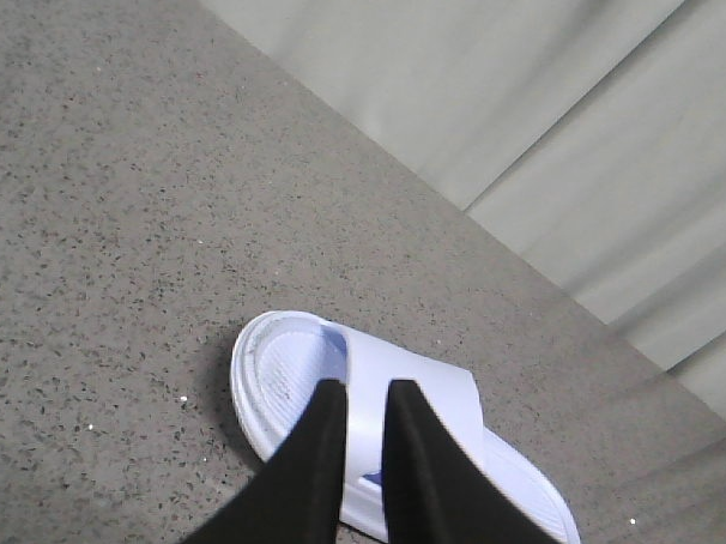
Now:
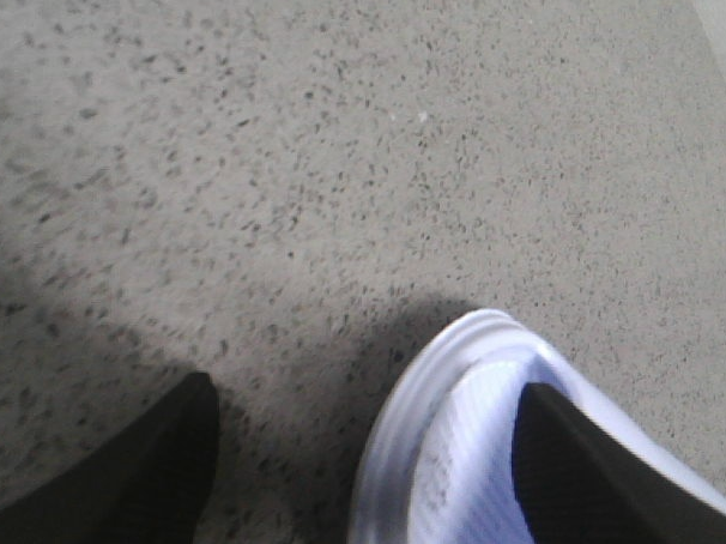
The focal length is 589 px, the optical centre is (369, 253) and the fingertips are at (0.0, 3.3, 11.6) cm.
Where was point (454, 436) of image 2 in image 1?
[283, 367]
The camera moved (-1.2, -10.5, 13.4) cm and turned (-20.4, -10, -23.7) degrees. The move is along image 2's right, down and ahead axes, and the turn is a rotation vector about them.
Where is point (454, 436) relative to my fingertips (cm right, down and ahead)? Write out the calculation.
In image 1: (283, 367)
Lens distortion: small
With the camera's turn undone = (283, 367) rotated by (20.4, 10, 23.7) degrees = (390, 138)
Shift in y = 138 − 436 = -298 px
Pixels from centre = 138 − 253 = -115 px
Depth = (focal length × move down − pixels from centre × move ahead) / shift = (589 × (-10.5) − (-115) × 13.4) / (-298) = (-6184.5 − (-1541)) / (-298) = -4643.5 / (-298) = 15.6 cm
Right of the camera = (x − centre x) × depth / focal length = (454 − 369) × 15.6 / 589 = 2.3 cm
Down from the camera = (y − centre y) × depth / focal length = (436 − 253) × 15.6 / 589 = 4.8 cm
From the fingertips = (right, down, depth) − fingertips = (2.3, 4.8, 15.6) − (0.0, 3.3, 11.6) = (2.3, 1.5, 4.0) cm
Between the fingers? no
